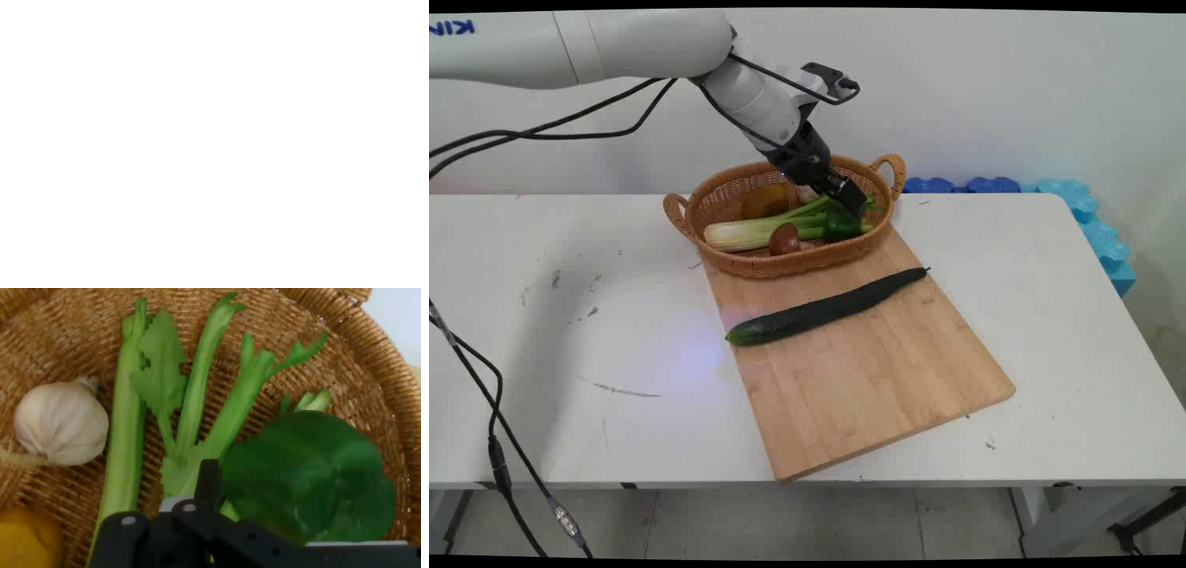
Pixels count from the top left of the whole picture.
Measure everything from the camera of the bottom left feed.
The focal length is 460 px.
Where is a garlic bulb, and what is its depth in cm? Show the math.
Location: (61, 423)
Endpoints: (52, 383), (70, 465)
Apparent span = sqrt((70 - 52)**2 + (465 - 383)**2) = 84 px
Physical span ~ 4.2 cm
Distance = focal length * physical span / apparent span = 460 * 4.2 / 84 = 23.0 cm
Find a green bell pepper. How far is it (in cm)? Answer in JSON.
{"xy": [313, 475], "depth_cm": 21.3}
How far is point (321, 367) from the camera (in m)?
0.275
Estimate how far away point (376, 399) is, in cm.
26.0
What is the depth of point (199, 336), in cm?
28.3
